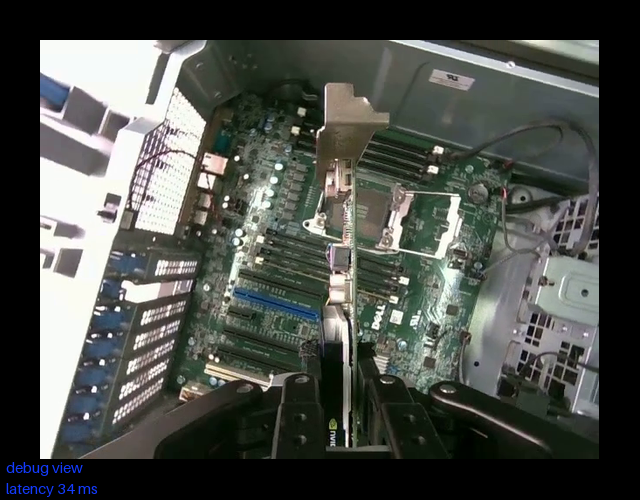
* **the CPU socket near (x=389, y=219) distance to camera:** 350 mm
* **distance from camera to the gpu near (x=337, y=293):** 152 mm
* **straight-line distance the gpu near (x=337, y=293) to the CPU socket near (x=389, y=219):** 215 mm
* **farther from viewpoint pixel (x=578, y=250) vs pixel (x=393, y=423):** pixel (x=578, y=250)
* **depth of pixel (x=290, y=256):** 354 mm
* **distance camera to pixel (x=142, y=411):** 310 mm
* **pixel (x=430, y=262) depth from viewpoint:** 353 mm
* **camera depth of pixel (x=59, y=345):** 208 mm
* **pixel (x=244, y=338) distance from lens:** 350 mm
